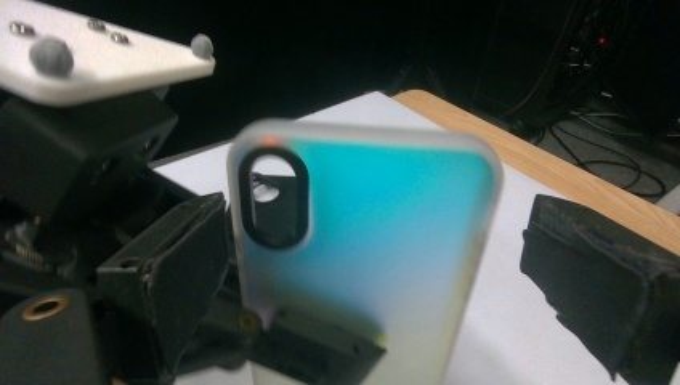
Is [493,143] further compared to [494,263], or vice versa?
[493,143]

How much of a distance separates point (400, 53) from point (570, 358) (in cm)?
143.1

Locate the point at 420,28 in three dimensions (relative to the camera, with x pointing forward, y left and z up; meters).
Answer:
(1.383, -0.325, 0.651)

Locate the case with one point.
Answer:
[369,241]

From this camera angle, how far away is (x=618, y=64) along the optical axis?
162.0cm

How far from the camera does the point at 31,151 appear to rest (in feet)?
0.318

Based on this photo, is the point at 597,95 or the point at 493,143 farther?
the point at 597,95

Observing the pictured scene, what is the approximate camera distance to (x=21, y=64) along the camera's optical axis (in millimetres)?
90

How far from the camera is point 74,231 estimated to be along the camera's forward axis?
0.108 m

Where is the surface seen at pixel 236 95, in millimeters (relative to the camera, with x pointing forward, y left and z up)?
(1046, 309, 289)

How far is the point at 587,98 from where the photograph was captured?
178.1 cm

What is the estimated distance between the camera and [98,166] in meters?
0.105

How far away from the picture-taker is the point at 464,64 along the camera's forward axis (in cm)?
140.6

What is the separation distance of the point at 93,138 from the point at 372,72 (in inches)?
57.09

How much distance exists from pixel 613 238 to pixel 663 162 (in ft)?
6.189

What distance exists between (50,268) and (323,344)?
0.083 metres

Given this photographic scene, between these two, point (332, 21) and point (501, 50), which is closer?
point (332, 21)

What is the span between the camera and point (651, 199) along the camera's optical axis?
4.222 feet
